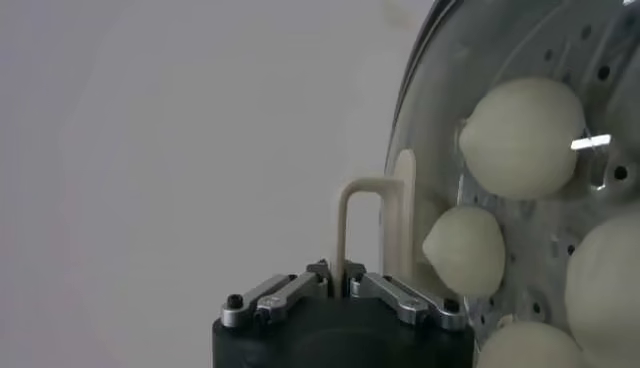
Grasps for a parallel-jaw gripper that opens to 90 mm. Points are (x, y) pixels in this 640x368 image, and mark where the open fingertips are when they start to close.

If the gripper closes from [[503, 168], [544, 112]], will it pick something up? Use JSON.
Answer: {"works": false, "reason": "too_narrow"}

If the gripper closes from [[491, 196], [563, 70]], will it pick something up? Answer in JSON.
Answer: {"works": true}

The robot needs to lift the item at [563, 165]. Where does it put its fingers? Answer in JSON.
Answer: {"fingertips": [[517, 208], [533, 66]]}

